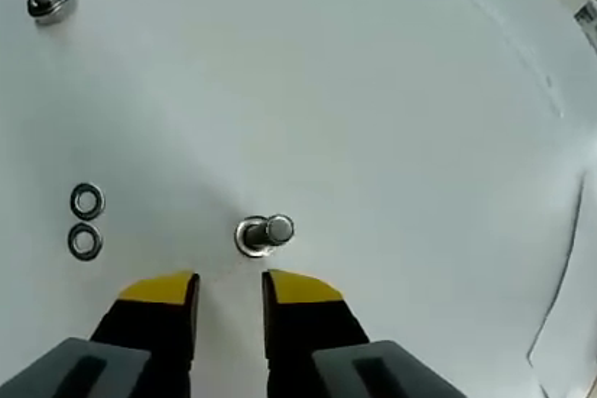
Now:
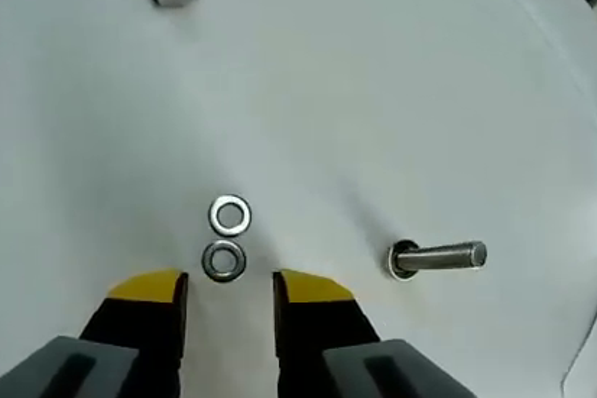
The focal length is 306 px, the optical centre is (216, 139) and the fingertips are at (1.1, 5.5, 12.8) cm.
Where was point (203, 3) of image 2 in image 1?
[79, 15]
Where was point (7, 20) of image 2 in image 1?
out of view
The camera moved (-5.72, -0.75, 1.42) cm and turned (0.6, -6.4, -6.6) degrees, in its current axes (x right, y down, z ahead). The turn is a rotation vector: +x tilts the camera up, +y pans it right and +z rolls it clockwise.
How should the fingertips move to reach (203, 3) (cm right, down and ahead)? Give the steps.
Same point in image 1: (79, 15)
Lens distortion: too large to triangulate
Estimated depth ≈ 18.5 cm
Right of the camera ≈ -0.9 cm
Down from the camera ≈ -8.8 cm
From the fingertips = (right, down, depth) − fingertips = (-0.9, -8.8, 18.5) − (1.1, 5.5, 12.8) = (-2.0, -14.3, 5.7) cm
If I closed now, would that point be between the fingertips? no
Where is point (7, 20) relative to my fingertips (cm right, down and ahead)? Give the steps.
Same point in image 1: out of view, so can't triangulate
Estimated depth ≈ 19.6 cm
Right of the camera ≈ -17.3 cm
Down from the camera ≈ -9.8 cm
From the fingertips = (right, down, depth) − fingertips = (-17.3, -9.8, 19.6) − (1.1, 5.5, 12.8) = (-18.4, -15.3, 6.8) cm
If I closed now, would that point be between the fingertips? no
